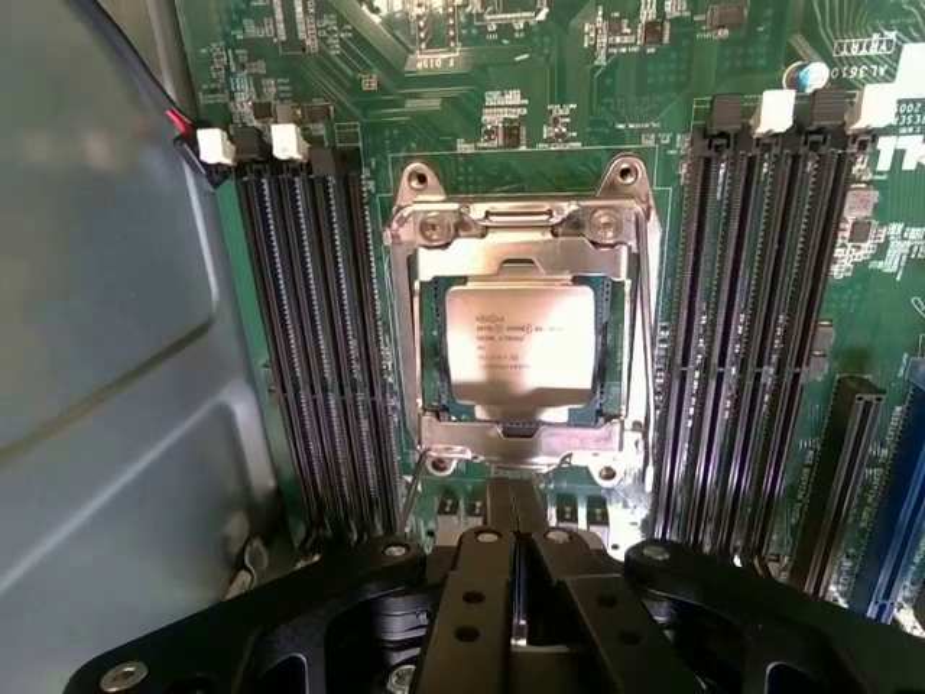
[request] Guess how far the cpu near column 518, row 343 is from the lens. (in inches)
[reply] Roughly 6.5 in.
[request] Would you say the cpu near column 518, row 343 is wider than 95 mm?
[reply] No.
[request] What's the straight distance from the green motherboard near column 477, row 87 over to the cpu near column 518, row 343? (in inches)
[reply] Roughly 2.7 in.
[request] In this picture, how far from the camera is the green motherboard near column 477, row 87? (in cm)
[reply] Roughly 14.6 cm.
